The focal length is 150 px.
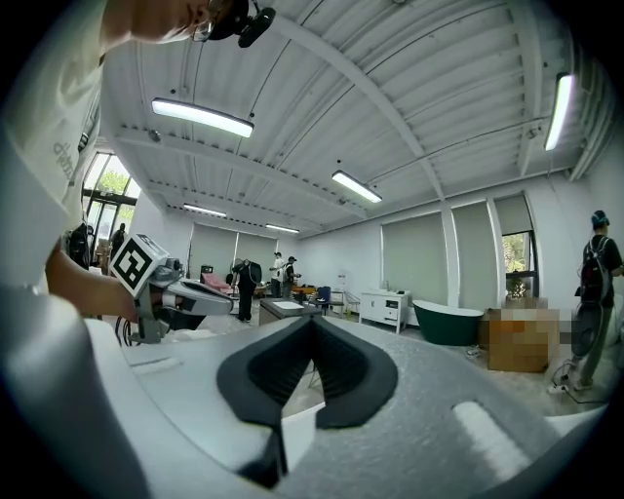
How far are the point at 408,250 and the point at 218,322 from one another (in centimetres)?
427.7

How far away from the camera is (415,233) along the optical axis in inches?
113.49

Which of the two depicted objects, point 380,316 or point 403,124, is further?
point 380,316

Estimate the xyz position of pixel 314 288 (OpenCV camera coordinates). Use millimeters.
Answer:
(57, 1386, 4878)

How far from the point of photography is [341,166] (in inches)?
84.06

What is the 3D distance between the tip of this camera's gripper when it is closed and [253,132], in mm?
2215

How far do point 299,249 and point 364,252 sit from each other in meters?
3.003

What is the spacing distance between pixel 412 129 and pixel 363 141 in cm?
64.3

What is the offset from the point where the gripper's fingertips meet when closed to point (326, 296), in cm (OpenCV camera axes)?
(33.4, 113.8, 338.2)

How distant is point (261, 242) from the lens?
5.190 m

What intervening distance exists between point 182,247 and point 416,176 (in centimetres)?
643.7

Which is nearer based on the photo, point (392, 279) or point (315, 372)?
point (315, 372)

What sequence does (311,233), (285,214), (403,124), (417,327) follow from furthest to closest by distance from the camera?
(311,233), (285,214), (417,327), (403,124)

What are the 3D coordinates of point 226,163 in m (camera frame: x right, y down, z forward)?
(-1.276, -1.261, 1.831)

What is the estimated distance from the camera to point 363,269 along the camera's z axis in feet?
12.420

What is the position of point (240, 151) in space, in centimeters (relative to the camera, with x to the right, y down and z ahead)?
(-108.4, -144.8, 185.0)

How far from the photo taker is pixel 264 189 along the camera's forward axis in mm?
2973

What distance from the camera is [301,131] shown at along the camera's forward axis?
1.534 meters

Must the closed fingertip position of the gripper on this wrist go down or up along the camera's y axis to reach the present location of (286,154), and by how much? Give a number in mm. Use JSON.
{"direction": "up", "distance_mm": 1401}

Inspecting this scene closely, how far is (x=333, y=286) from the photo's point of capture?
4472mm

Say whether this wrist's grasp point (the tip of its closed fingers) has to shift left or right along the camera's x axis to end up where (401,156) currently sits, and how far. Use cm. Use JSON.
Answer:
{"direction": "right", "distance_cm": 128.1}

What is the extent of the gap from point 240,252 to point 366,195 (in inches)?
170.42

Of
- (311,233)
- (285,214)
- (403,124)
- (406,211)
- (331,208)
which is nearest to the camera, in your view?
(403,124)

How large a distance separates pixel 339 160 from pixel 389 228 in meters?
2.229

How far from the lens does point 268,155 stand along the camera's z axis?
1.959m

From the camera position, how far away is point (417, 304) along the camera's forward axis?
2183 millimetres

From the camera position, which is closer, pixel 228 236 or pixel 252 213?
pixel 252 213
